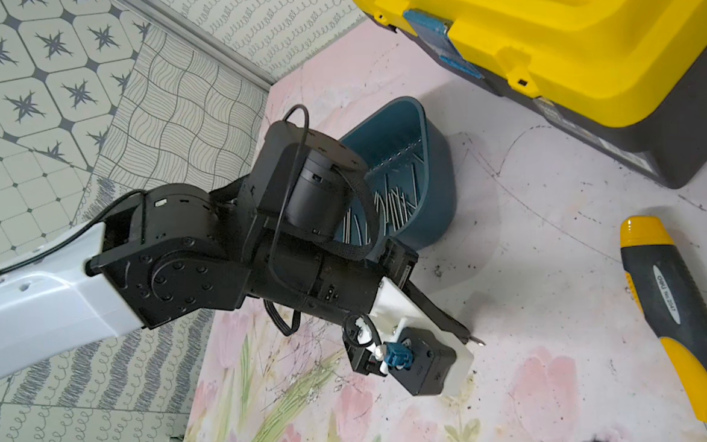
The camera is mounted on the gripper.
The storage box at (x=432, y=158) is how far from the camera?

around 15.6 inches

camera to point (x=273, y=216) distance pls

around 11.1 inches

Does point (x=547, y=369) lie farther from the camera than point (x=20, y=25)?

no

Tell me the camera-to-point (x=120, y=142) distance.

around 31.0 inches

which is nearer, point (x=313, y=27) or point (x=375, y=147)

point (x=375, y=147)

